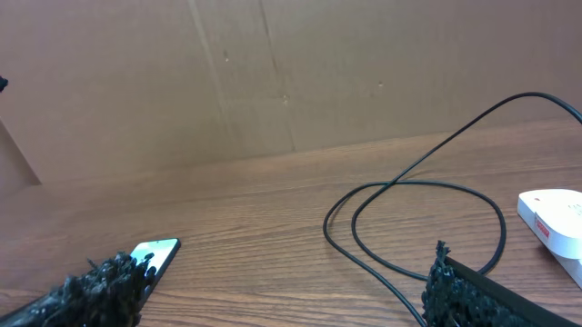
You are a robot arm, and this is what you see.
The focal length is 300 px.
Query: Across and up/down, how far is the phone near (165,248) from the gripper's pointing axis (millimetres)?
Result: Left: 181 mm, then down: 221 mm.
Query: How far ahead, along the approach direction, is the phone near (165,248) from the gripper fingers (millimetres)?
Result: 264 mm.
